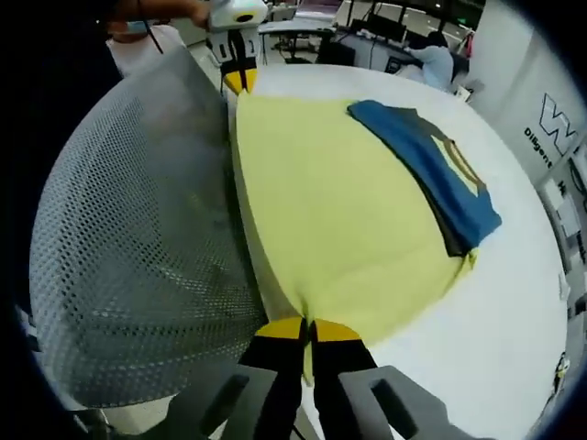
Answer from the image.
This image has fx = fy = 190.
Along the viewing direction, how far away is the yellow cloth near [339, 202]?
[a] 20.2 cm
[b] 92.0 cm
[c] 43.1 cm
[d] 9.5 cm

a

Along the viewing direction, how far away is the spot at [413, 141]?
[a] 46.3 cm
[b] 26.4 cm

b

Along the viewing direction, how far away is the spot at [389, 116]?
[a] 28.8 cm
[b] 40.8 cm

a

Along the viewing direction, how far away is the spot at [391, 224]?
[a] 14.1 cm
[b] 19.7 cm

b

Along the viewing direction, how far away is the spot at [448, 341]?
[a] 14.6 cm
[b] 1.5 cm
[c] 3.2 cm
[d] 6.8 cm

a

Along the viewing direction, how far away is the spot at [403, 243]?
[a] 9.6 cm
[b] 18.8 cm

b

